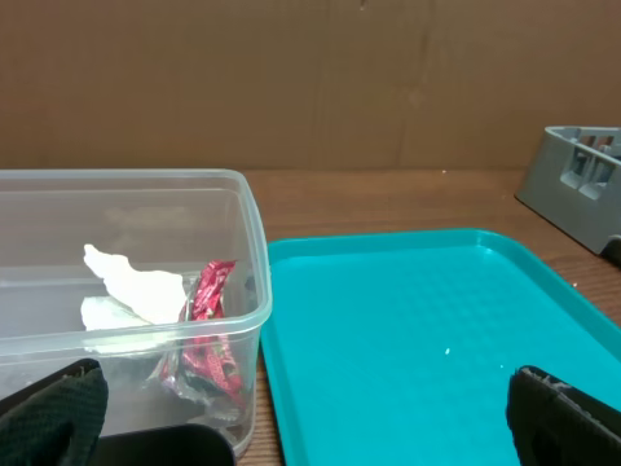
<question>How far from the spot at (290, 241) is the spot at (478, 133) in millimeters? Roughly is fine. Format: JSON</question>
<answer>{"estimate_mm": 397}</answer>
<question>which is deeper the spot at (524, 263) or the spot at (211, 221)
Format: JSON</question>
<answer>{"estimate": "spot at (524, 263)"}</answer>
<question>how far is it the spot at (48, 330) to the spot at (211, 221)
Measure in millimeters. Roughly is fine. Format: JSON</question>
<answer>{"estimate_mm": 145}</answer>
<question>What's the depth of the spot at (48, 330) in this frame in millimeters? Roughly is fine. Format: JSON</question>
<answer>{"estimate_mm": 309}</answer>
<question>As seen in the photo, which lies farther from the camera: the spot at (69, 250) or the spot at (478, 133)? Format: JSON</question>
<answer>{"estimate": "spot at (478, 133)"}</answer>
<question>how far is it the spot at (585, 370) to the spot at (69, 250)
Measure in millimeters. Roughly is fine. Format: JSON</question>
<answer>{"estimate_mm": 424}</answer>
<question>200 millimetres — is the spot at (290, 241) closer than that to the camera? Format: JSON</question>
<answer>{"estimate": false}</answer>
